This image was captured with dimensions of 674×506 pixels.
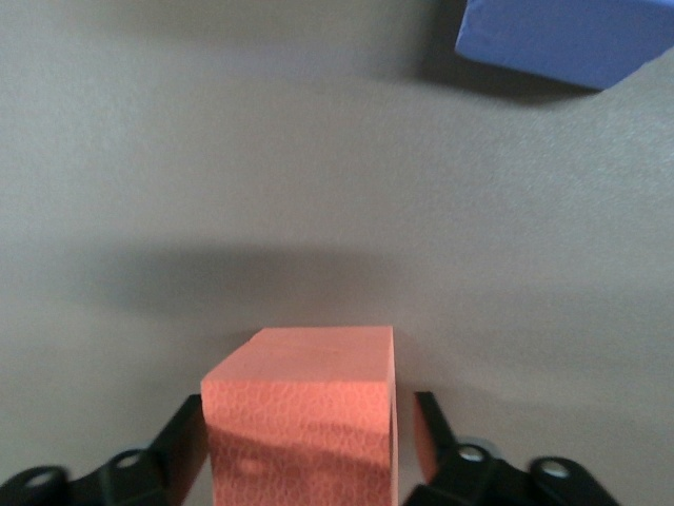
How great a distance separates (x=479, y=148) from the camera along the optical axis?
0.163 meters

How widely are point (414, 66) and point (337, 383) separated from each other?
12.6cm

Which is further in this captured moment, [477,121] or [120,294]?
[120,294]

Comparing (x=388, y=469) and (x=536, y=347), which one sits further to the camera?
(x=536, y=347)

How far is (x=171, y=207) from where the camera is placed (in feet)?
0.617

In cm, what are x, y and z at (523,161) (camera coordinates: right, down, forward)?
(7.3, -3.7, 16.1)

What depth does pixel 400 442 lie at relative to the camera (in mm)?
182

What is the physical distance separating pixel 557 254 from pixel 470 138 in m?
0.058

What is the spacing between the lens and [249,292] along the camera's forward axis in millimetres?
186

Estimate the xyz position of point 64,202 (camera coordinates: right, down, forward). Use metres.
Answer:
(-0.134, -0.025, 0.197)

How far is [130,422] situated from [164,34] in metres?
0.186

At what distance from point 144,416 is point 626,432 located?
0.218 m

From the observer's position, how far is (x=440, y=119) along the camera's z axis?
0.165 metres

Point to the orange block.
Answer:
[301, 416]

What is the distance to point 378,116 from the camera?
0.168 m

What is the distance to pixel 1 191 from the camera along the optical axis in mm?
202

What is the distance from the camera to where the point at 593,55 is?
5.10 inches

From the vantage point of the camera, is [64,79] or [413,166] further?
[64,79]
